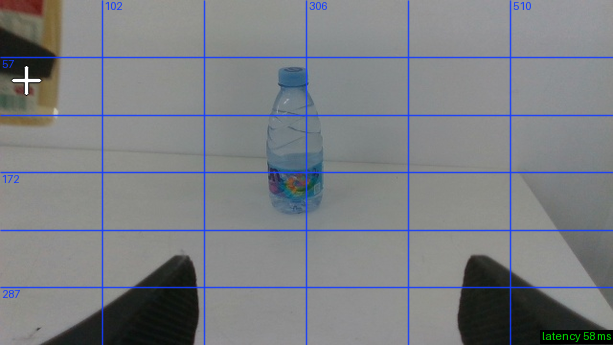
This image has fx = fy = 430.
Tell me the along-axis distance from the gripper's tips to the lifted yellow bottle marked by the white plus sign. Along the tool axis, the lifted yellow bottle marked by the white plus sign sits beyond the tool tip by 212 mm.
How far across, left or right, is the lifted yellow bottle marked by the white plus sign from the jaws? The lateral move that lines the hand up with the lifted yellow bottle marked by the white plus sign is 208 mm left.
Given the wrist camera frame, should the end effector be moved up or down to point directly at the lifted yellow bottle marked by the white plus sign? To line up on the lifted yellow bottle marked by the white plus sign, the camera view shows the gripper should go up.
